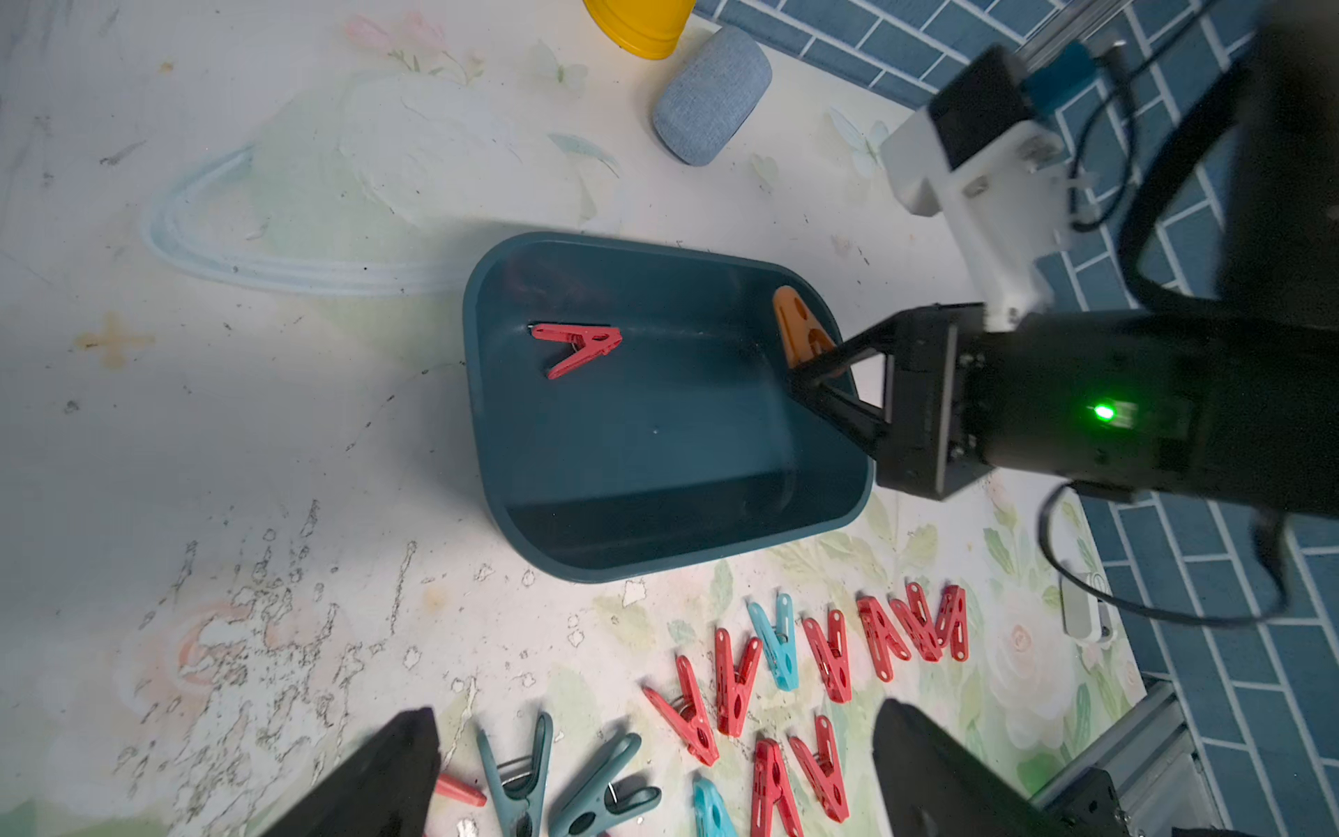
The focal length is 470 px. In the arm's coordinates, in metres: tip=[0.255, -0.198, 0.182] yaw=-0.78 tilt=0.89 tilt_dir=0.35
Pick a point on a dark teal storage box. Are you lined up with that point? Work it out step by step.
Dark teal storage box: at (653, 463)
Where the gripper would land if lowered vertically: (497, 649)
Gap right in the image ≈ 0.085 m
Gap up in the image ≈ 0.101 m
Image right, in the arm's axes = (cos(yaw), sin(yaw)) = (cos(-0.78), sin(-0.78)) = (0.711, -0.703)
Image up, in the arm's axes = (-sin(yaw), cos(yaw)) = (0.703, 0.711)
Move = gap right × image right + gap up × image up = 0.085 × (0.711, -0.703) + 0.101 × (0.703, 0.711) = (0.131, 0.012) m
Goal = tip + move = (0.255, -0.198) + (0.131, 0.012) = (0.386, -0.186) m
Length of the move = √(0.131² + 0.012²) = 0.132 m
Lined up (within 0.02 m)? 0.132 ≥ 0.02, so no
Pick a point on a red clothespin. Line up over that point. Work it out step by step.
Red clothespin: at (593, 341)
Where the gripper would land if lowered vertically: (497, 649)
Gap right in the image ≈ 0.038 m
Gap up in the image ≈ 0.167 m
Image right, in the arm's axes = (cos(yaw), sin(yaw)) = (cos(-0.78), sin(-0.78)) = (0.711, -0.703)
Image up, in the arm's axes = (-sin(yaw), cos(yaw)) = (0.703, 0.711)
Move = gap right × image right + gap up × image up = 0.038 × (0.711, -0.703) + 0.167 × (0.703, 0.711) = (0.144, 0.092) m
Goal = tip + move = (0.255, -0.198) + (0.144, 0.092) = (0.399, -0.106) m
Length of the move = √(0.144² + 0.092²) = 0.171 m
Lined up to begin with (within 0.02 m)? 0.171 ≥ 0.02, so no
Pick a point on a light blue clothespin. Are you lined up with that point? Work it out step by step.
Light blue clothespin: at (778, 637)
Where the gripper would land if lowered vertically: (497, 649)
Gap right in the image ≈ 0.180 m
Gap up in the image ≈ 0.001 m
Image right, in the arm's axes = (cos(yaw), sin(yaw)) = (cos(-0.78), sin(-0.78)) = (0.711, -0.703)
Image up, in the arm's axes = (-sin(yaw), cos(yaw)) = (0.703, 0.711)
Move = gap right × image right + gap up × image up = 0.180 × (0.711, -0.703) + 0.001 × (0.703, 0.711) = (0.129, -0.126) m
Goal = tip + move = (0.255, -0.198) + (0.129, -0.126) = (0.384, -0.324) m
Length of the move = √(0.129² + (-0.126)²) = 0.180 m
Lined up (within 0.02 m)? 0.180 ≥ 0.02, so no
